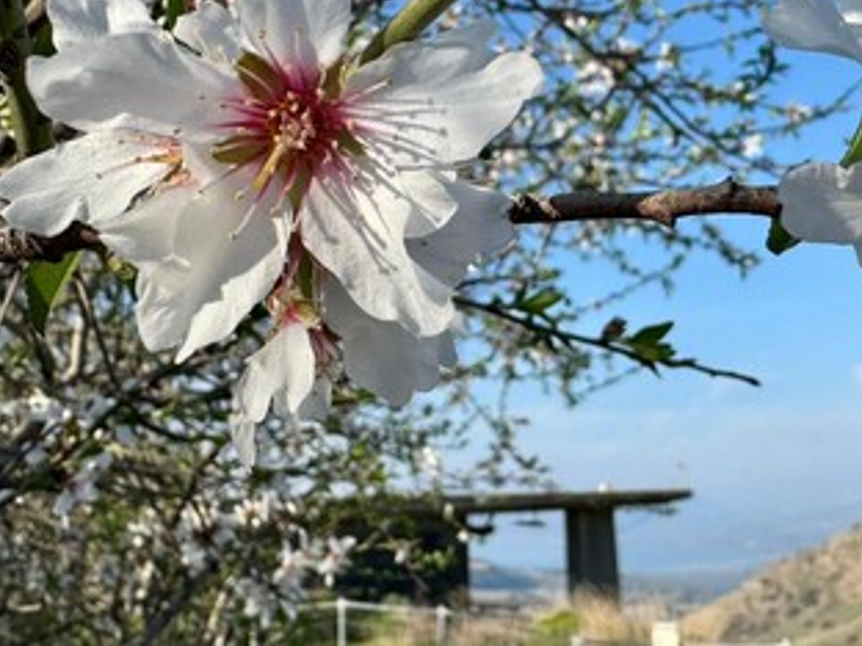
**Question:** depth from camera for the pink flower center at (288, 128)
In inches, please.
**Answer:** ~8.2 inches.

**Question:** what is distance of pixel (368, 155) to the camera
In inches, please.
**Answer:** ~8.1 inches.

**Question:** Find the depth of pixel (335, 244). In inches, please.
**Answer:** ~8.0 inches.

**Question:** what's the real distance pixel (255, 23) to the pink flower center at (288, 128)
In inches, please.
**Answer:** ~0.5 inches.

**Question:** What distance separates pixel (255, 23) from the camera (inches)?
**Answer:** ~8.0 inches.

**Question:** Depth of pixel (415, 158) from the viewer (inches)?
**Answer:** ~7.9 inches.

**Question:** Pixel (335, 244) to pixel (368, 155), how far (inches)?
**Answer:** ~0.4 inches.

